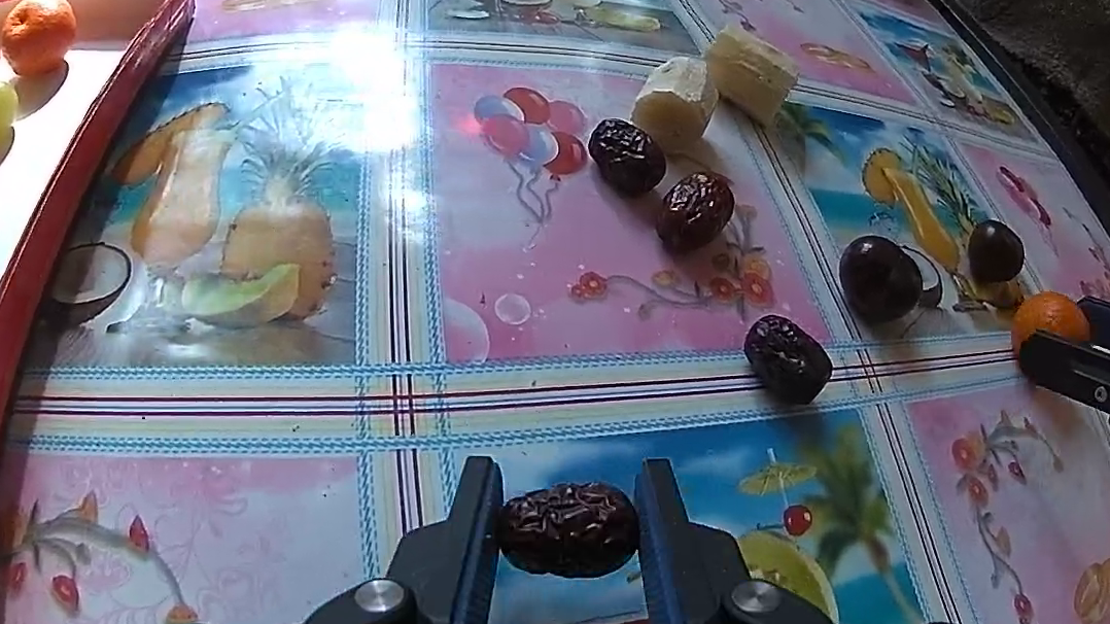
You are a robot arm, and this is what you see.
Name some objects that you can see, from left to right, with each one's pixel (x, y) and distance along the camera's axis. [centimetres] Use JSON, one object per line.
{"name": "dark purple grape", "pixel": [628, 159], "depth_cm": 19.9}
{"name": "white banana chunk", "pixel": [675, 104], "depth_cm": 20.8}
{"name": "dark purple grape", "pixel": [694, 212], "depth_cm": 18.9}
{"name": "white banana chunk", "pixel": [748, 71], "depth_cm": 23.7}
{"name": "dark purple grape", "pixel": [788, 361], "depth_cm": 16.7}
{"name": "dark purple grape", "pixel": [881, 283], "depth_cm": 19.2}
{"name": "dark purple grape", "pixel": [996, 254], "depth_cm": 22.7}

